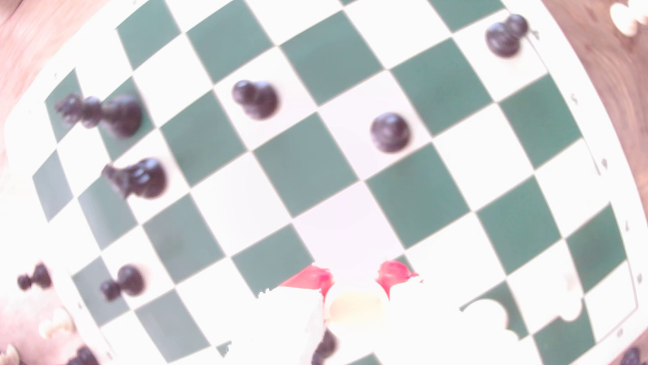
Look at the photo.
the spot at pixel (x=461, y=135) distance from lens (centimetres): 18
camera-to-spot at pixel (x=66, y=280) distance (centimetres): 20
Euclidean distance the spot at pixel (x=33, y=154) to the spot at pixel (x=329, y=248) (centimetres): 20
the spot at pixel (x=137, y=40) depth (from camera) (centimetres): 19
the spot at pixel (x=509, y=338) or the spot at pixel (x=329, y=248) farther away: spot at pixel (x=329, y=248)
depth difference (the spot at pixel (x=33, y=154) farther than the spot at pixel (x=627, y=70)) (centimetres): 3
